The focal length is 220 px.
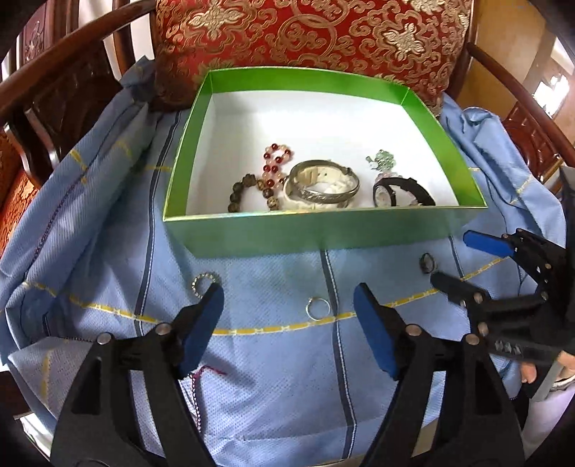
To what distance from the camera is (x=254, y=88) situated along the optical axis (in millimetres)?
238

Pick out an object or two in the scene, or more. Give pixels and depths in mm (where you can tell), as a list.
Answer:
- blue cloth (272,377): 141 mm
- watch (399,190)
- green box (323,230): 153 mm

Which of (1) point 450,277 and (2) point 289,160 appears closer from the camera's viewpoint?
(1) point 450,277

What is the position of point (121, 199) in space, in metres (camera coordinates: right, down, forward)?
(-0.182, -0.031, 0.193)

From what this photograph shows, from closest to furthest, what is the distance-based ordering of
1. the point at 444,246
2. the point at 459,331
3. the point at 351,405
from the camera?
1. the point at 351,405
2. the point at 459,331
3. the point at 444,246

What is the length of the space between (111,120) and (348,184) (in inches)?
9.38

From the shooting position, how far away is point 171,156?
0.220 metres

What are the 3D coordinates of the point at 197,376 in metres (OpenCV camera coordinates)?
(-0.069, 0.114, 0.132)

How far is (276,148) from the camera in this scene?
243 millimetres

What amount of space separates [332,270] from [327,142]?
0.161 m

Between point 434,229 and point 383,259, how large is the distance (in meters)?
0.061

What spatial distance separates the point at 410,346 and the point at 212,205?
19.3 centimetres

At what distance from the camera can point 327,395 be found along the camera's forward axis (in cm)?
13.6

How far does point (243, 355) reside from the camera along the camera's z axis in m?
0.148

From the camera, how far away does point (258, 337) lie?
15.7cm

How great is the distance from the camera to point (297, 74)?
22.4 centimetres

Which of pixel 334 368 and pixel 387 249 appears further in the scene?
pixel 387 249

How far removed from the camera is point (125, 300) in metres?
0.141
